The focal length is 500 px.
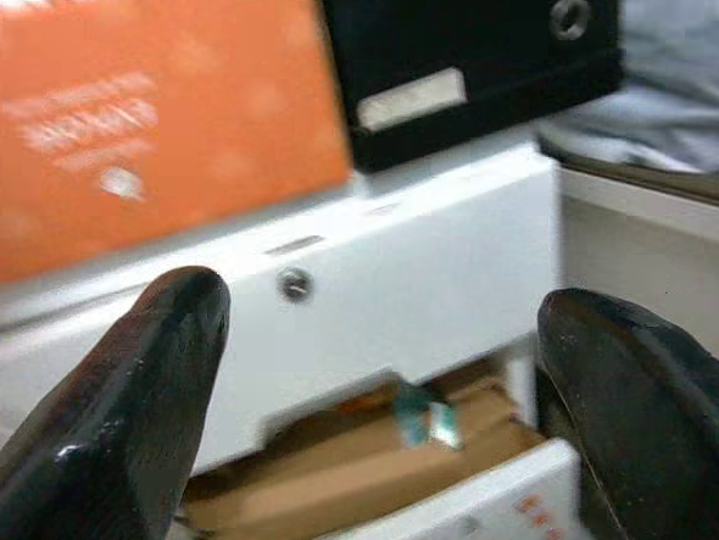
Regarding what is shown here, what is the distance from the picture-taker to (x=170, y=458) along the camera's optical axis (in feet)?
0.233

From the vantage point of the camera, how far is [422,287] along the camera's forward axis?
1.264 ft

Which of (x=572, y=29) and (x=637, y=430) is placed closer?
(x=637, y=430)

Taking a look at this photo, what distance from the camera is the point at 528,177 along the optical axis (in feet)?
1.249

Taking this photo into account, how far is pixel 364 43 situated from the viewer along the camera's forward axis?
0.987 ft

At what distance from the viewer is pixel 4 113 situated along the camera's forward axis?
259 millimetres

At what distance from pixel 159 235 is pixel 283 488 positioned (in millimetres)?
292

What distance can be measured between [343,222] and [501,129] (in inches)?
5.27

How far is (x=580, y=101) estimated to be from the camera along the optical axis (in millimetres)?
372

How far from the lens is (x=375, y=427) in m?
0.525

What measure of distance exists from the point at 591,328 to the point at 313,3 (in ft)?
0.891

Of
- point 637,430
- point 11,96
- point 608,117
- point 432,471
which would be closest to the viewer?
point 637,430

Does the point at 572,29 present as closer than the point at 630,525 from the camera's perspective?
No

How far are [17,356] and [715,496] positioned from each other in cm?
34.5

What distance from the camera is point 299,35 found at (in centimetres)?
29.2

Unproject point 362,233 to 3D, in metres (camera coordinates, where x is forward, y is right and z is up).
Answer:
(0.347, 0.002, 0.025)

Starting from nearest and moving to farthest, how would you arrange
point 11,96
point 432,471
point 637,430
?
point 637,430 → point 11,96 → point 432,471

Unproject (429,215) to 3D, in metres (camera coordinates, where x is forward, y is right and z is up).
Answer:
(0.361, 0.051, 0.040)

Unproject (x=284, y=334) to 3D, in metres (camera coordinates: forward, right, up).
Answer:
(0.358, -0.055, -0.047)

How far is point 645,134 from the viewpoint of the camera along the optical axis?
385 mm

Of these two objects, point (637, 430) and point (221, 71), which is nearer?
point (637, 430)

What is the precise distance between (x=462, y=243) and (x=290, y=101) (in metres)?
0.166

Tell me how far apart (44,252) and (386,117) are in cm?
22.7
